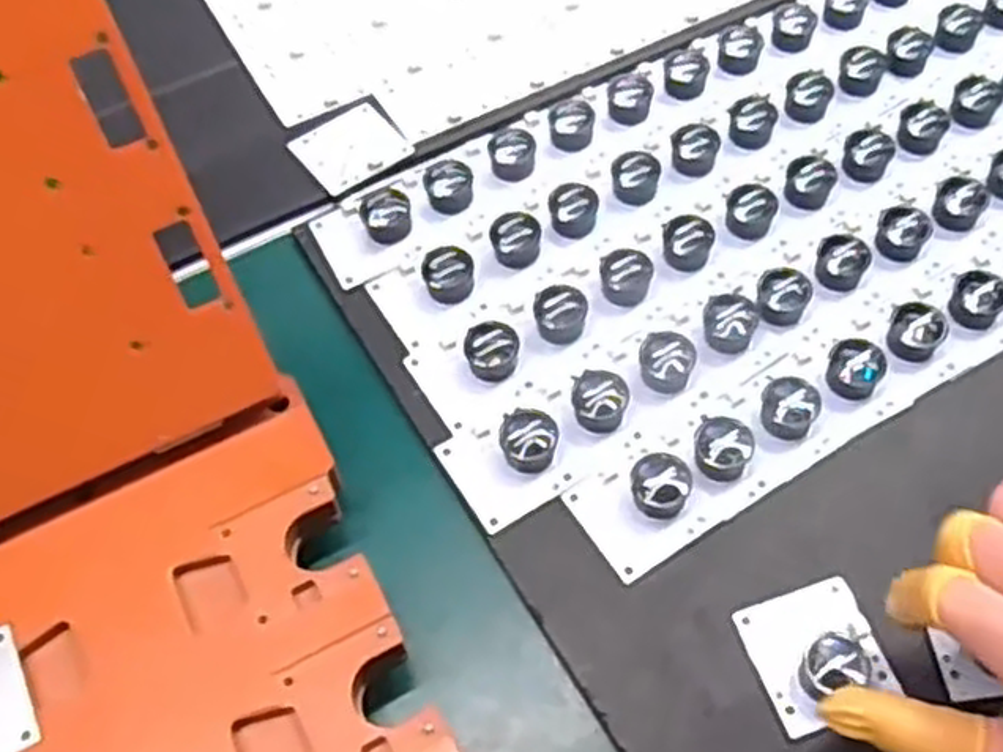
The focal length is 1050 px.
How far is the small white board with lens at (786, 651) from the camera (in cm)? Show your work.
Opposite edges: (760, 602), (824, 731)
Actual size ≈ 5.0 cm
Apparent size = sqrt((824 - 760)^2 + (731 - 602)^2) = 144 px
Depth = focal length * actual size / apparent size = 1050 * 5.0 / 144 = 36.5 cm
